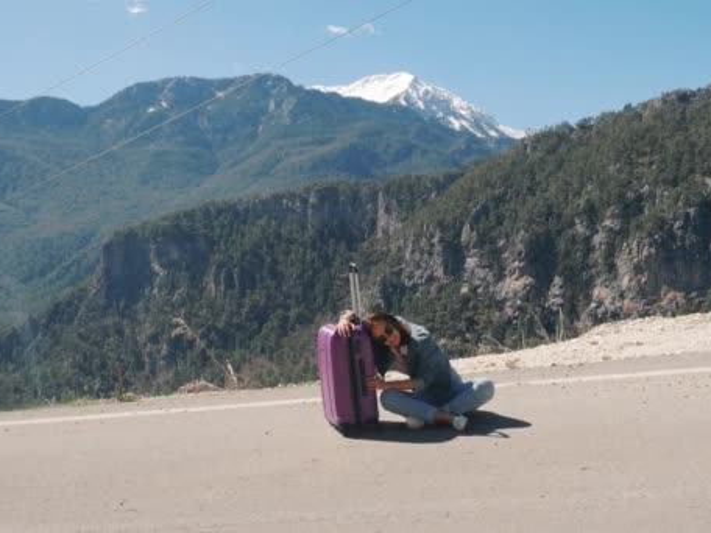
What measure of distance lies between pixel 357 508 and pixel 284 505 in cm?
44

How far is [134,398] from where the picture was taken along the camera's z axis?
9.73 m

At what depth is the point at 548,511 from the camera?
4749 millimetres

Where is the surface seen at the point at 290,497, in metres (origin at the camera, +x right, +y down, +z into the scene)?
(-0.36, 1.29, 5.30)

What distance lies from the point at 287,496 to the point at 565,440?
1.82m

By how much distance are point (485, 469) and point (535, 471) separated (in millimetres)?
287

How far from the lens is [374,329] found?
6411 mm

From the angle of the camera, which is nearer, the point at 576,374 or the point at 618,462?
the point at 618,462

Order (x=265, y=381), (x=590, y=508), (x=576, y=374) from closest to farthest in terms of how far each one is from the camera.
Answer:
(x=590, y=508) < (x=576, y=374) < (x=265, y=381)

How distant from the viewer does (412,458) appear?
5838 mm

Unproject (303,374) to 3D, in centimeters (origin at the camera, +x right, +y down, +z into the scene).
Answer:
(-82, 170, 1491)

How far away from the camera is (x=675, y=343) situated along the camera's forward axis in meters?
9.58

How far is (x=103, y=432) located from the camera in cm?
739

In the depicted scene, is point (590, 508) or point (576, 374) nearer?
point (590, 508)

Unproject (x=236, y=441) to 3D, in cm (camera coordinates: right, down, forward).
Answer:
(-84, 123, 666)

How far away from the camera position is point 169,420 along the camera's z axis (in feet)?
25.1

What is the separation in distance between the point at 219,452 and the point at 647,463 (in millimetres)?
2771

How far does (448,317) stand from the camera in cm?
7849

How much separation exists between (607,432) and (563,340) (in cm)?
601

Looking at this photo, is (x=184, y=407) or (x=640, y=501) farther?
(x=184, y=407)

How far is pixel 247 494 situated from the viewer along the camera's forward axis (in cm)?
543

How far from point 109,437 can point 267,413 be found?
4.01 ft

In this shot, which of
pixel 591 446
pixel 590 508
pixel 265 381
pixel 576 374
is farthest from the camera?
pixel 265 381
